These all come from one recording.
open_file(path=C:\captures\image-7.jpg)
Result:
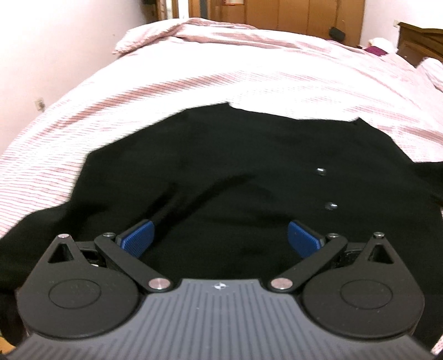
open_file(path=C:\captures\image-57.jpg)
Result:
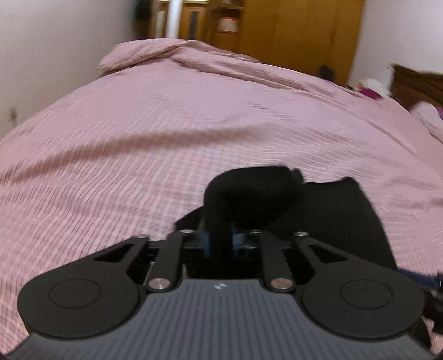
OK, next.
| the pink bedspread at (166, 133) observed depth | 30 cm |
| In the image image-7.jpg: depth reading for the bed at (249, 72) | 48 cm |
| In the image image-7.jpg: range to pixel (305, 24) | 210 cm |
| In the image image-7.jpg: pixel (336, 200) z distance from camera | 22 cm |
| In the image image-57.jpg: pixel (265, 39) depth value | 233 cm |
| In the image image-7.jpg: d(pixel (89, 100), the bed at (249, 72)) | 41 cm |
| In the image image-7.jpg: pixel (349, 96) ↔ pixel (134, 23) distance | 315 cm |
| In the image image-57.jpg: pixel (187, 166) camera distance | 27 cm |
